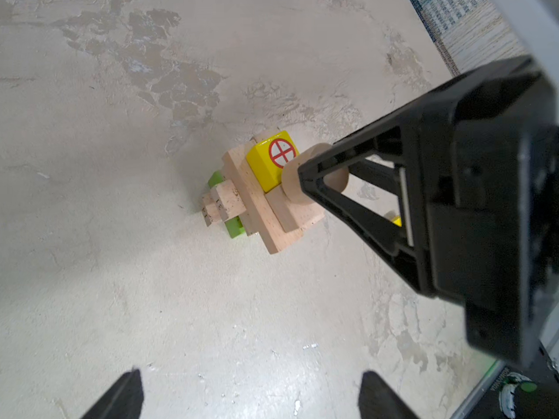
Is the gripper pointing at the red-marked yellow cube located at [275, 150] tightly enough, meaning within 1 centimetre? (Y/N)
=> N.
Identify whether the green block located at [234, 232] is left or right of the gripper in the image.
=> I'd say left.
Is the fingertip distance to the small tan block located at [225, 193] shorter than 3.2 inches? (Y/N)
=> N.
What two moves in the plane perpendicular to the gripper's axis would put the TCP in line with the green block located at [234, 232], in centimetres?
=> You'd move 1.4 centimetres to the left and 8.0 centimetres down.
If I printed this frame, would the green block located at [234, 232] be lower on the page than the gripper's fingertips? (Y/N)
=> N.
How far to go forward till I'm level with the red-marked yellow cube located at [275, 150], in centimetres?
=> Something like 12.8 centimetres.
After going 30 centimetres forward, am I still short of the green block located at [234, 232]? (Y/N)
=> N.
